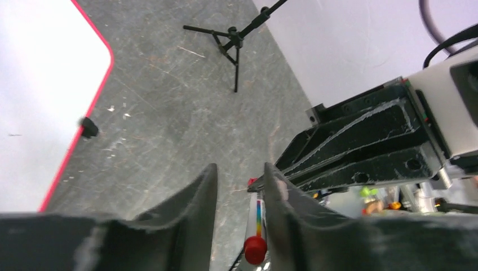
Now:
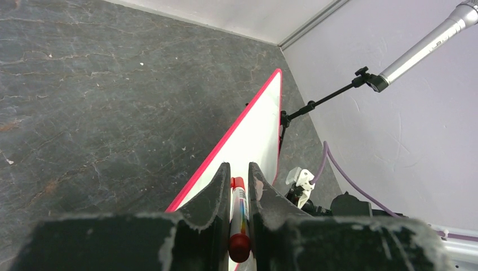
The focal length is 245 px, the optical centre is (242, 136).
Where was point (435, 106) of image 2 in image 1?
out of view
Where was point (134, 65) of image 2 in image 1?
out of view
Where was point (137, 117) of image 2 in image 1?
hidden
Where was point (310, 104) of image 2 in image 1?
[264, 11]
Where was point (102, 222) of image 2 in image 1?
on the gripper
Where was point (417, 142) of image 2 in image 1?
[388, 36]
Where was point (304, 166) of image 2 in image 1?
[269, 88]
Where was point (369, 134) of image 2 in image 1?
[335, 35]
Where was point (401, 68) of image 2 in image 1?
out of view
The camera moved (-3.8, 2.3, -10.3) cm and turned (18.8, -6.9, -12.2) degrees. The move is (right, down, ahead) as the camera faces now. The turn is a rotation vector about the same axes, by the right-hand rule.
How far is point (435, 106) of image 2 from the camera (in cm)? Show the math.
In image 1: out of view, so can't triangulate
Estimated depth: about 72.2 cm
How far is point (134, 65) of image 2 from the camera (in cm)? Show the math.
In image 1: out of view, so can't triangulate
Estimated depth: about 50.4 cm
